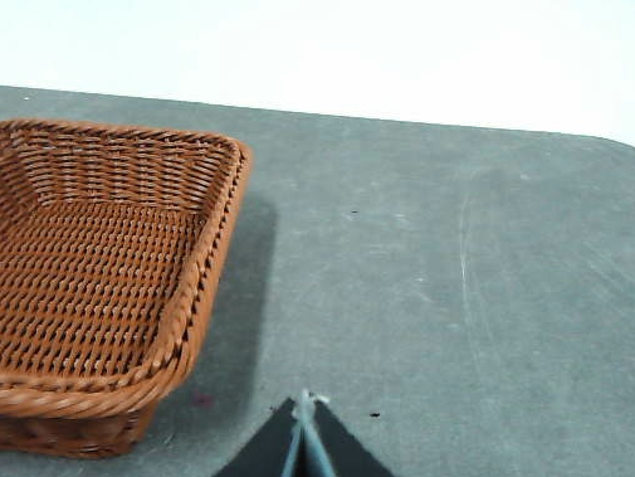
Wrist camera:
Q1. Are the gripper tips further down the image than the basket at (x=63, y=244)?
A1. Yes

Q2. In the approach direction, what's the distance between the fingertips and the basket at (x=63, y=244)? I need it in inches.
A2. About 10.3 inches

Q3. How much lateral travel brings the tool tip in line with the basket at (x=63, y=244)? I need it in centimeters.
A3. 16.8 centimeters left

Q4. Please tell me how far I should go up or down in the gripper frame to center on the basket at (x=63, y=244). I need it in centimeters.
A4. 3.3 centimeters down

